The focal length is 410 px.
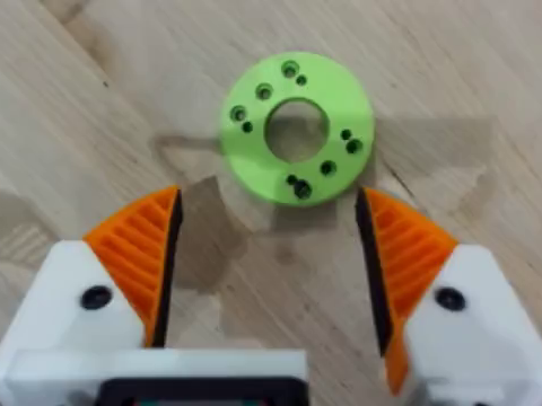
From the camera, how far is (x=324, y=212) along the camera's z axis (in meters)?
0.263

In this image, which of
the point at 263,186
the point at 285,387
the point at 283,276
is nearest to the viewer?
the point at 285,387

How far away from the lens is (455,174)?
0.262 metres

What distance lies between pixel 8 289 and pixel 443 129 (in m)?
0.297

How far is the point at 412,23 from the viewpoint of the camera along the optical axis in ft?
0.839

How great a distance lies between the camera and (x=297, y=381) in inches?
4.01

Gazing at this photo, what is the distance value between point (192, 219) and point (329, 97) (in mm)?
113

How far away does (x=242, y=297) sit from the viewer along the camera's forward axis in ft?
0.876

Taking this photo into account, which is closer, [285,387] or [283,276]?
[285,387]

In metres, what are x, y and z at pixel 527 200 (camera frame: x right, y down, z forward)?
(0.163, -0.002, 0.263)

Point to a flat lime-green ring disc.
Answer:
(297, 126)

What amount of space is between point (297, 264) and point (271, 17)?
0.157 meters

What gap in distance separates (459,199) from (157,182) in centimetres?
19.2

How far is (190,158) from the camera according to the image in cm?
26.1

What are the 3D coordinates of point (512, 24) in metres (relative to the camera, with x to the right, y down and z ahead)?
(0.150, -0.111, 0.256)

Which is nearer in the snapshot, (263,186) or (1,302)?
(263,186)

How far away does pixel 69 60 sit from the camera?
0.845 ft

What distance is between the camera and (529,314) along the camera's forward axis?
0.267 meters
